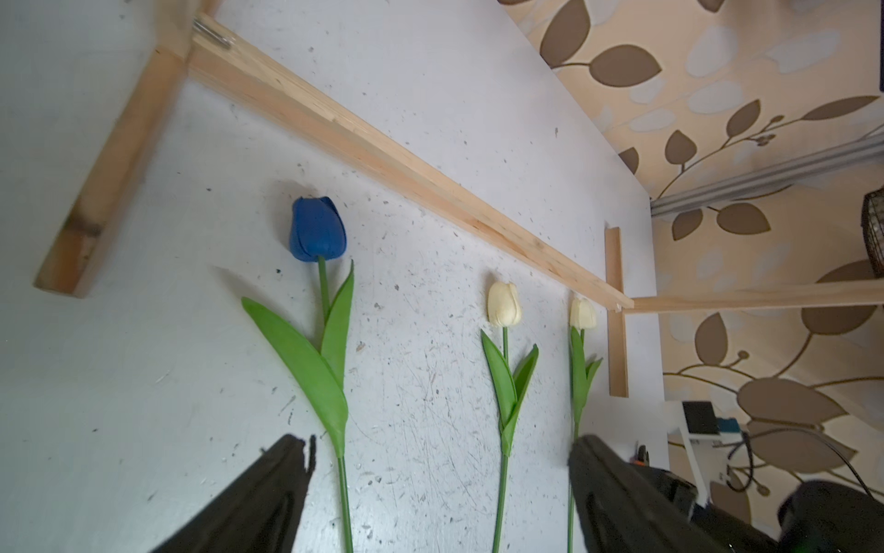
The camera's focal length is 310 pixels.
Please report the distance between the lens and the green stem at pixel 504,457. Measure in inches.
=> 12.3
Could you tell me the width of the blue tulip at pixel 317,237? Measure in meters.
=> 0.033
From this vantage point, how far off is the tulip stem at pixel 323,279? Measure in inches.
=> 8.3
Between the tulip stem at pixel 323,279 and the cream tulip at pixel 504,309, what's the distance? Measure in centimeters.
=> 17.7
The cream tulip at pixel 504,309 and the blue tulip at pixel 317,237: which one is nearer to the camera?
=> blue tulip
